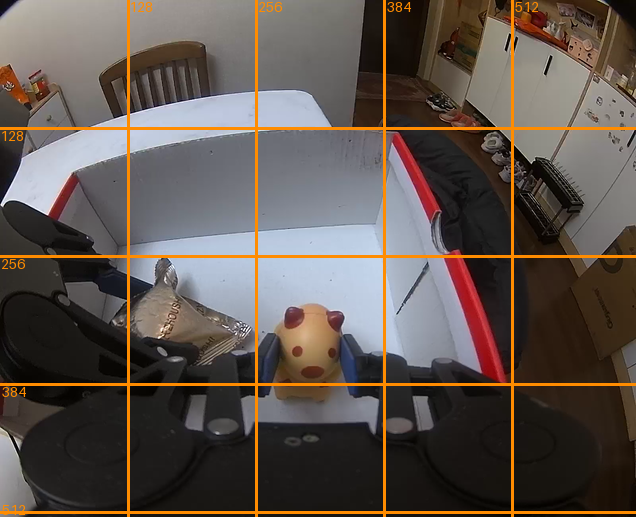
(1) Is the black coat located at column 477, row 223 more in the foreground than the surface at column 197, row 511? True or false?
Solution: false
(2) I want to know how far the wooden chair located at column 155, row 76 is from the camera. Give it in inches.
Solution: 34.0
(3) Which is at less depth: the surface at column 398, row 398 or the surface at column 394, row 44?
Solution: surface at column 398, row 398
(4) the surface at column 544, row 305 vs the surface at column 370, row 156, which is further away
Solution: surface at column 544, row 305
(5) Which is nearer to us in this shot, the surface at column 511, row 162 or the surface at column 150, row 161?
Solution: surface at column 150, row 161
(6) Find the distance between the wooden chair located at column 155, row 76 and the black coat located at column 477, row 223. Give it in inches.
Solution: 48.5
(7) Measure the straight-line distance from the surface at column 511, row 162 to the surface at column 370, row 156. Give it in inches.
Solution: 77.6
